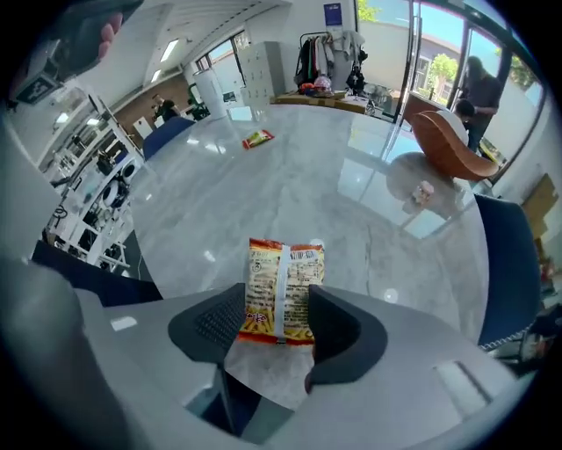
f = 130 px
Relative to the camera, point (251, 199) sits at a depth of 20.0 cm.
The distance between the camera and point (207, 286) comes out to 14.2 cm.
Point (320, 112) sits deeper in the scene than point (224, 257), by 20.5 cm.
The segment joining point (232, 163) and point (224, 257) has a length of 20.3 cm.
In this image, the depth of point (397, 277) is roughly 11.4 cm.
